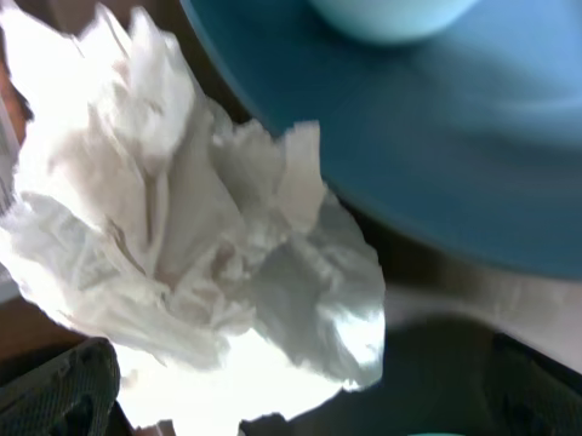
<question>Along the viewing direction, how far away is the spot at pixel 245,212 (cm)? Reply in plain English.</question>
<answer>The distance from the camera to the spot at pixel 245,212 is 9.0 centimetres.</answer>
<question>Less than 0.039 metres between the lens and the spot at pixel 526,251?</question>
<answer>no</answer>
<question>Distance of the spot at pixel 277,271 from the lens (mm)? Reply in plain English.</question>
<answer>The range from the camera to the spot at pixel 277,271 is 111 millimetres.</answer>
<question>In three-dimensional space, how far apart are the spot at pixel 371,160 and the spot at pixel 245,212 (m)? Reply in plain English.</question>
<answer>The vector from the spot at pixel 371,160 to the spot at pixel 245,212 has a length of 0.034 metres.</answer>
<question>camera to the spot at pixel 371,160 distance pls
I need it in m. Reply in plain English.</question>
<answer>Relative to the camera, the spot at pixel 371,160 sits at a depth of 0.099 metres.</answer>
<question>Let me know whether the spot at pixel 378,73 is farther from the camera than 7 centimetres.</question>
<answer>yes</answer>
